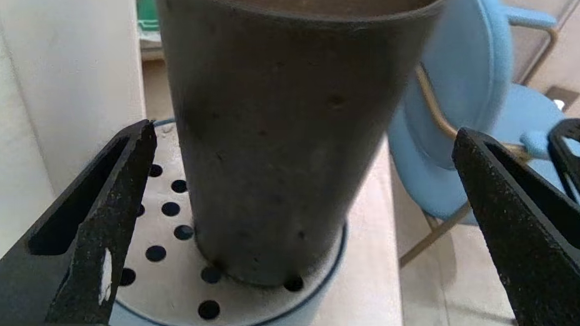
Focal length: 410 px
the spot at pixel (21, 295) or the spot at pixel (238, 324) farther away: spot at pixel (238, 324)
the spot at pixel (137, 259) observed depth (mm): 158
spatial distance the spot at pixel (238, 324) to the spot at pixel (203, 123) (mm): 80
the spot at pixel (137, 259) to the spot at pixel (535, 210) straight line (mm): 135
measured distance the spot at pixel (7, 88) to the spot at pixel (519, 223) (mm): 138
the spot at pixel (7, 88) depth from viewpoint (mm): 111
